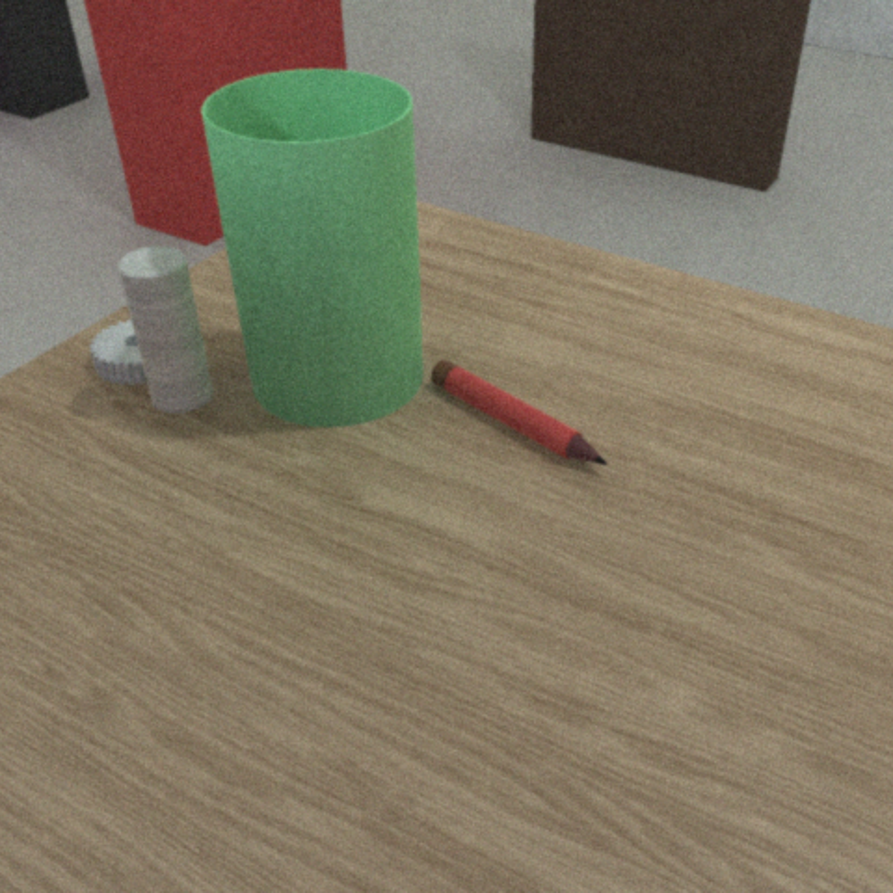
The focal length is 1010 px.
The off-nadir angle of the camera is 52 deg.
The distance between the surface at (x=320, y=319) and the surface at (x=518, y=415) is 9.9 centimetres.
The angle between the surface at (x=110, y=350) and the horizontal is 1 deg.
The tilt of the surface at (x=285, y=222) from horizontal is 90 deg.
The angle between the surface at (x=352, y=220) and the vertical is 0 deg.
